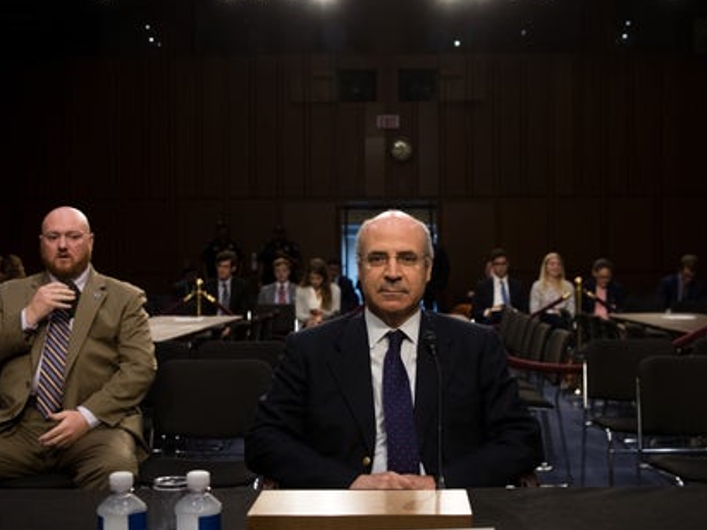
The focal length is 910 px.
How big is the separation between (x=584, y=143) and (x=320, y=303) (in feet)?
23.8

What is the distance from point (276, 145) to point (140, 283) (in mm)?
3240

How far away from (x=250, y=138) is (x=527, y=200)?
186 inches

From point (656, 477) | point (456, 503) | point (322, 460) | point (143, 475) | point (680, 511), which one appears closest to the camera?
point (456, 503)

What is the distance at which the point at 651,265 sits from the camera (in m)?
14.8

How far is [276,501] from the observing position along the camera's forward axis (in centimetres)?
143

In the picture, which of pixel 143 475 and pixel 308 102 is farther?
pixel 308 102

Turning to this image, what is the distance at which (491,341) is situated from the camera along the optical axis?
2.53 metres

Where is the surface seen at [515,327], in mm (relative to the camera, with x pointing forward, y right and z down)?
(7883, 1411, 549)

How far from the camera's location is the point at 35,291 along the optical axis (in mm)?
3762

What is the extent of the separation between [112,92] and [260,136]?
2.54 m

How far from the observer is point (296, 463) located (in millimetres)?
2363

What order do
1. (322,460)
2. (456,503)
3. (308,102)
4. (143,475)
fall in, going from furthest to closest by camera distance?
(308,102) > (143,475) > (322,460) > (456,503)

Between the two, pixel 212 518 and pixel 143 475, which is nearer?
pixel 212 518

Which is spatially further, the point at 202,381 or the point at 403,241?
the point at 202,381

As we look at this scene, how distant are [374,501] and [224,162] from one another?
14288 mm

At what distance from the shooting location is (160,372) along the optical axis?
3.96 metres

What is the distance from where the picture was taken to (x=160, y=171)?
609 inches

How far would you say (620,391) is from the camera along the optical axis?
4.90 metres

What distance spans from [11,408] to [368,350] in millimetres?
1752

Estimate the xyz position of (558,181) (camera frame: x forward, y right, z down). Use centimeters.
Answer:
(1496, 340, -139)

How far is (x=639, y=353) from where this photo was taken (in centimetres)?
492

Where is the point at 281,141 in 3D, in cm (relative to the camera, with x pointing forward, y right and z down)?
(1531, -119, -205)
